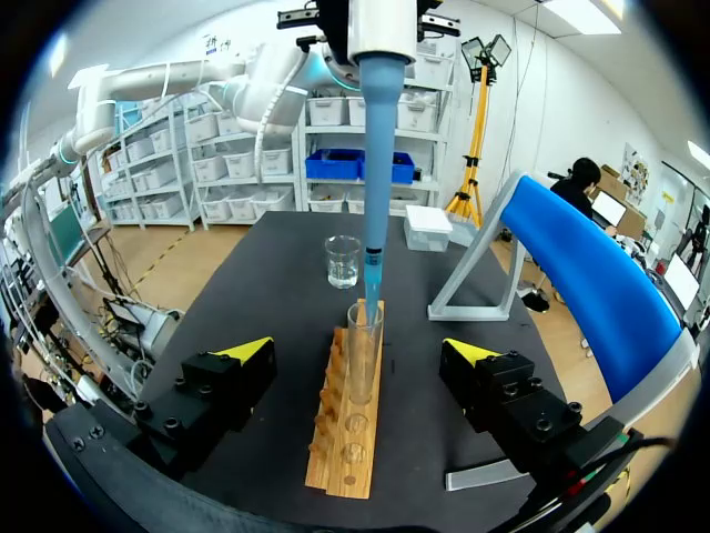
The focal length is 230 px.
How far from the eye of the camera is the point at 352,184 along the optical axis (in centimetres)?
216.1

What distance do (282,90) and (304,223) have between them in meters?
0.456

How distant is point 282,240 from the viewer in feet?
1.919

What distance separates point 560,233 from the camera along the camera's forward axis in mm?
157

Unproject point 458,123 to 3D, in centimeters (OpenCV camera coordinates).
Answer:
(95.7, -130.7, 185.0)

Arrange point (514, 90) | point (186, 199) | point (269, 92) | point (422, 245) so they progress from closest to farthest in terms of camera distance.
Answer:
point (269, 92), point (422, 245), point (514, 90), point (186, 199)

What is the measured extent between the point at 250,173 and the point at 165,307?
52.42 inches

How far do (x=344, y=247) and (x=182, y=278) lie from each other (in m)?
1.817

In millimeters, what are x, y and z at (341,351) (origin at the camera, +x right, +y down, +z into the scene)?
(-27, 135, 323)

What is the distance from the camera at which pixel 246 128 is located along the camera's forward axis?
0.923ft

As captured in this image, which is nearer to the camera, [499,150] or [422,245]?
[422,245]

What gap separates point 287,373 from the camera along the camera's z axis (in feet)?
0.966

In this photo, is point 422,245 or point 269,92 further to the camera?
point 422,245

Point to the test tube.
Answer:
(363, 361)

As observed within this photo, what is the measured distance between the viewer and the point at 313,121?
5.191ft

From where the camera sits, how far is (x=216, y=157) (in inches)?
68.33

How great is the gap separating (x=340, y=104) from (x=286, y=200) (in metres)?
0.975

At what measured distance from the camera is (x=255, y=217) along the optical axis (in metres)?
2.024
